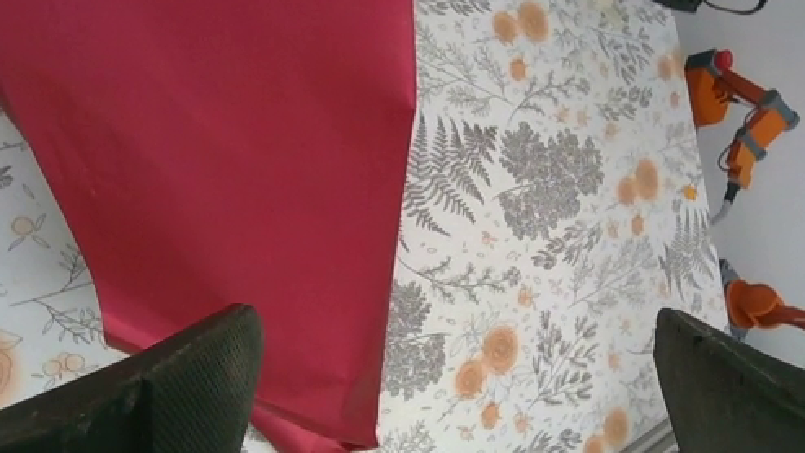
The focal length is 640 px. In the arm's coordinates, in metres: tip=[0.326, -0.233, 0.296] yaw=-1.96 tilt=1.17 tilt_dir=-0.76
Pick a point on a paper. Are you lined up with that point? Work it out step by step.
Paper: at (181, 90)
Spot straight below the gripper: (142, 333)
Gap right in the image: about -0.002 m
Gap up in the image: about 0.130 m
Image right, in the arm's axes = (cos(yaw), sin(yaw)) = (cos(-1.96), sin(-1.96)) = (-0.379, -0.925)
Image up, in the arm's axes = (-sin(yaw), cos(yaw)) = (0.925, -0.379)
Move = gap right * image right + gap up * image up = -0.002 * (-0.379, -0.925) + 0.130 * (0.925, -0.379) = (0.121, -0.047) m
Goal = tip + move = (0.326, -0.233) + (0.121, -0.047) = (0.447, -0.280) m
Distance to move = sqrt(0.121^2 + (-0.047)^2) = 0.130 m
Lined up (within 0.02 m)? 0.130 >= 0.02, so no
